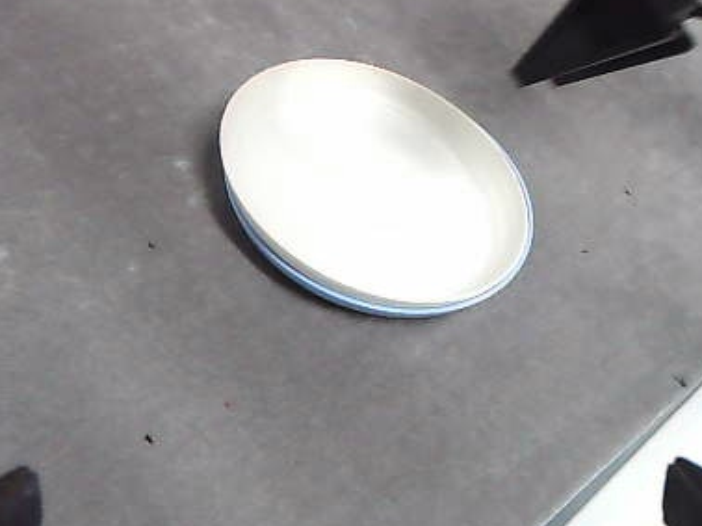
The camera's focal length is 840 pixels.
### Test: the white plate seen at (364, 179) width greater than 150 millimetres? Return a boolean.
true

### What depth would a depth sensor at the camera report for the white plate seen at (364, 179)? (Unit: millimetres)
544 millimetres from the camera.

